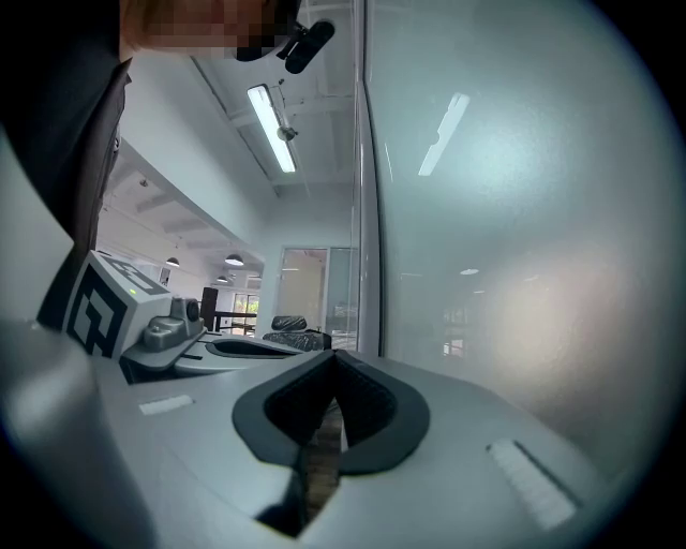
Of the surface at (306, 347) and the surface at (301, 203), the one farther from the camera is the surface at (301, 203).
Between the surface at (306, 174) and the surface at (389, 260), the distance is 10.3 feet.
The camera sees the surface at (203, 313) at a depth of 5.9 feet.
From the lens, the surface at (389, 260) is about 1.0 feet away.
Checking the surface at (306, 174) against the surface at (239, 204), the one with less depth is the surface at (239, 204).
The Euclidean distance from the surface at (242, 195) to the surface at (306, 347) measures 8.6 feet.
